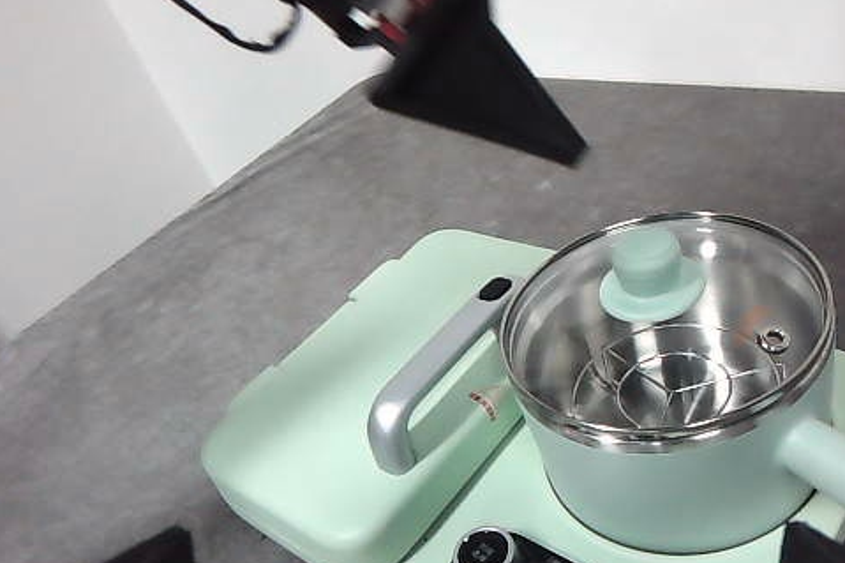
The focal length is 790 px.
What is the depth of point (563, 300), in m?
0.427
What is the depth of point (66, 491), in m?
0.641
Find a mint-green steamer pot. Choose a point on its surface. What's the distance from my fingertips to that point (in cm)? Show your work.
Where the fingertips would meet: at (491, 550), depth ≈ 12.3 cm
Mint-green steamer pot: at (669, 343), depth ≈ 39.7 cm
Ahead = object depth - fingertip depth = 39.7 - 12.3 = 27.4 cm
Right of the fingertips ≈ 9.1 cm
Down from the fingertips ≈ -3.8 cm
Straight-line distance = √(ahead² + right² + down²) = √(27.4² + 9.1² + (-3.8)²) = 29.1 cm
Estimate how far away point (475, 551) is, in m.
0.401
